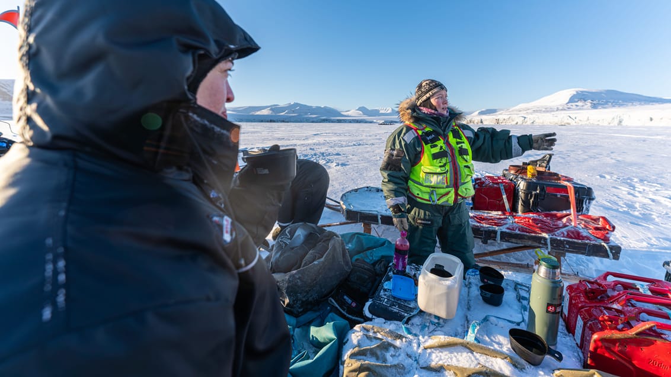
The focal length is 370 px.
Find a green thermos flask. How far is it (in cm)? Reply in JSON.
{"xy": [545, 300], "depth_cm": 128.8}
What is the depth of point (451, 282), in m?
1.420
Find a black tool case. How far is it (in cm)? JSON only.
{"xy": [548, 195], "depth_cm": 305.1}
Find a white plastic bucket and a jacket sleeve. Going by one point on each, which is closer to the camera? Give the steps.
White plastic bucket: pixel (440, 286), depth ≈ 142.1 cm
Jacket sleeve: pixel (398, 164), depth ≈ 215.1 cm
Compare the depths: 142.1 < 215.1
Closer: white plastic bucket
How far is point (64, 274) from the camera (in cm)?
59.3
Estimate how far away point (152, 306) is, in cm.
61.8
